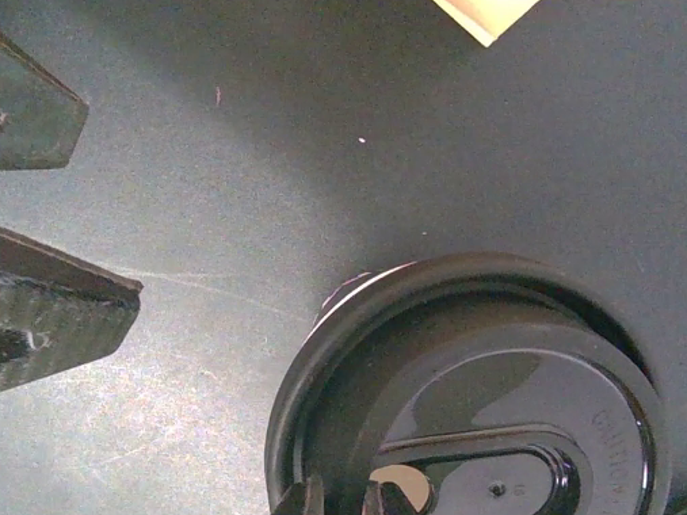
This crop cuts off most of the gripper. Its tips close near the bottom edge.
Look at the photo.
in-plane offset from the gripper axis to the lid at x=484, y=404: right by 2.5 cm / up by 1.6 cm
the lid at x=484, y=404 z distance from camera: 9.7 cm
